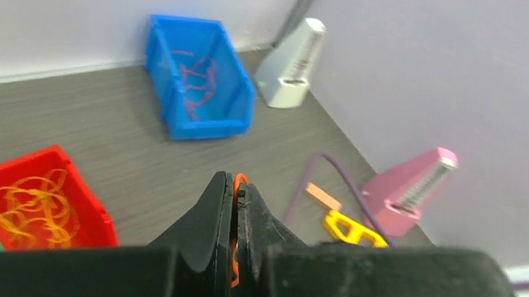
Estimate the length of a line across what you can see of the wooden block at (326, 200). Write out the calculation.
True size ≈ 7.6 cm
Opposite edges: (307, 186), (338, 209)
Size in the image = √((338 − 307)² + (209 − 186)²) = 39 px
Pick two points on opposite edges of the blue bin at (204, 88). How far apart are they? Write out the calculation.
True size ≈ 18.7 cm
Opposite edges: (152, 77), (248, 77)
Size in the image = 248 − 152 = 96 px
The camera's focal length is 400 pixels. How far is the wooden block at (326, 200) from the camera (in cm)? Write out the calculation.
Depth = focal length × true size ÷ size in the image = 400 × 7.6 ÷ 39 = 77.9 cm
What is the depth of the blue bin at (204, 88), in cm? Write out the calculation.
Depth = focal length × true size ÷ size in the image = 400 × 18.7 ÷ 96 = 77.9 cm
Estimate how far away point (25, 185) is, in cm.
54.8
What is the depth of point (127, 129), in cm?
71.3
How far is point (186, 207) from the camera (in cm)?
66.0
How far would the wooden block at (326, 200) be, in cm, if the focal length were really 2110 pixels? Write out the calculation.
Depth = focal length × true size ÷ size in the image = 2110 × 7.6 ÷ 39 = 411.2 cm
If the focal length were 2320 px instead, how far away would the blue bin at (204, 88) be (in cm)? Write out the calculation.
Depth = focal length × true size ÷ size in the image = 2320 × 18.7 ÷ 96 = 451.9 cm
